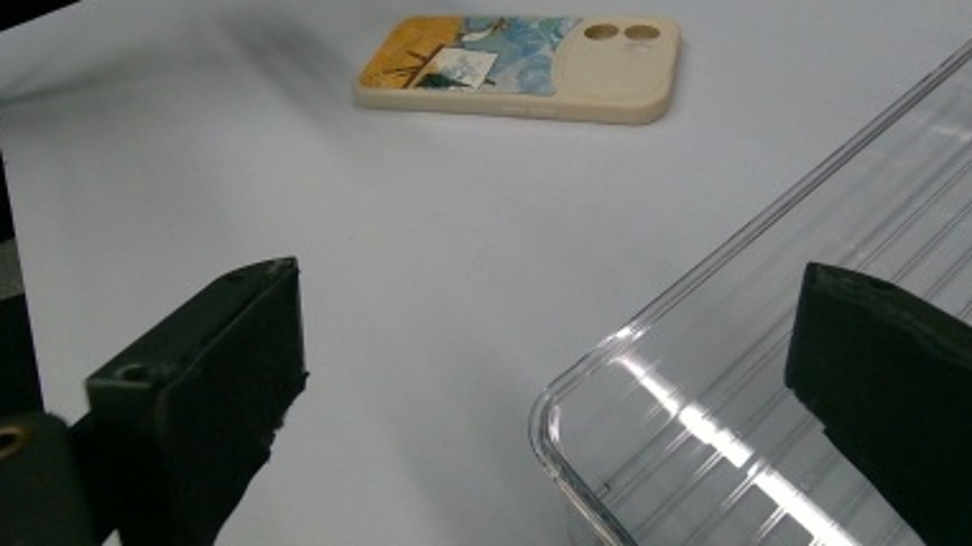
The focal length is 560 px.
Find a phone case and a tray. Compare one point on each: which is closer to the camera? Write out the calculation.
Phone case: pixel (570, 67), depth: about 28.1 cm
Tray: pixel (687, 452), depth: about 16.4 cm
Compare the depths: 16.4 < 28.1
Closer to the camera: tray
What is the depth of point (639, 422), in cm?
17.3
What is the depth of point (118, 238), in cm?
27.5
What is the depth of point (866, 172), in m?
0.22
